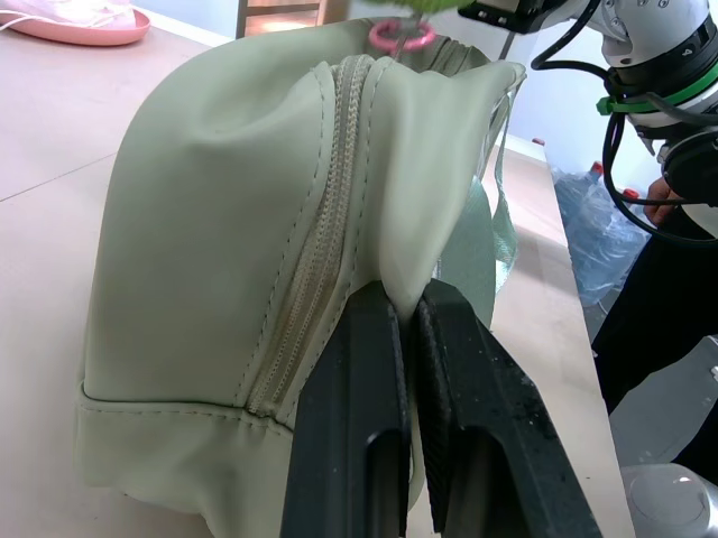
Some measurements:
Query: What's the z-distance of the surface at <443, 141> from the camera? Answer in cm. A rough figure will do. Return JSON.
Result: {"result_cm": 10}
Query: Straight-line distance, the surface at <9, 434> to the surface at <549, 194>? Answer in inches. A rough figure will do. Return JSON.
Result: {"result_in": 22}
